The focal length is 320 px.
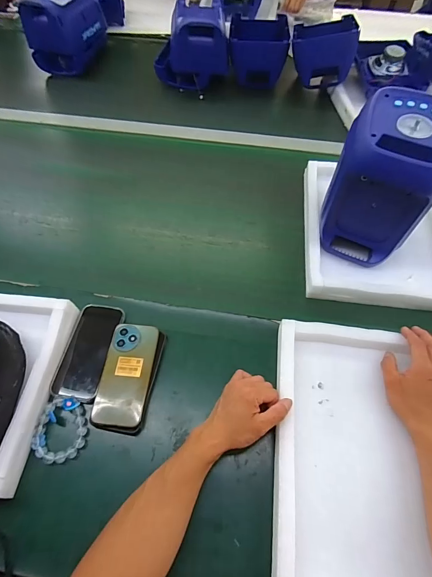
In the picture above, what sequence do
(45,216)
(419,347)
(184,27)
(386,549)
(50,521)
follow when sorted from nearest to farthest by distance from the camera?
(386,549)
(50,521)
(419,347)
(45,216)
(184,27)

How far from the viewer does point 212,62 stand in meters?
0.974

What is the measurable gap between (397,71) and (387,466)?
105.0cm

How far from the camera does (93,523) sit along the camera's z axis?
16.95 inches

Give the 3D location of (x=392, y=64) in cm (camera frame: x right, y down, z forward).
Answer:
(52.4, -66.3, 96.2)

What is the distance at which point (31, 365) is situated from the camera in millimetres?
494

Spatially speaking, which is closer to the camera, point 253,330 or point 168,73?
point 253,330

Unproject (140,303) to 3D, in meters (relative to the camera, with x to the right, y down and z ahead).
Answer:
(-0.138, 0.027, 0.593)

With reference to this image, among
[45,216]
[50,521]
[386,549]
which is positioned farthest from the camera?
[45,216]

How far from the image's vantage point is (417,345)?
1.616 feet

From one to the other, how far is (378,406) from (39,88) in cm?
150.8

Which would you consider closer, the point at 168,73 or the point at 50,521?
the point at 50,521

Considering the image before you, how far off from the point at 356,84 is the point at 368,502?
1.117 metres

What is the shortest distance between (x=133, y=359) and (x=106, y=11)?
1337mm

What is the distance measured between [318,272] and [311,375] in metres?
0.197

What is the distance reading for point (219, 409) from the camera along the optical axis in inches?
18.12

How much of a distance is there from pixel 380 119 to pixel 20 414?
26.83 inches

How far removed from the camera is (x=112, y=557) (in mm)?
355

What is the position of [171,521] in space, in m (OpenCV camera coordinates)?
(-0.053, 0.282, 0.393)

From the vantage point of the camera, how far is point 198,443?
0.429 meters

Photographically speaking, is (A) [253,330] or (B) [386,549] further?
(A) [253,330]

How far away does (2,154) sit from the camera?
84.1 cm

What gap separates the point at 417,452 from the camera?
1.398 feet
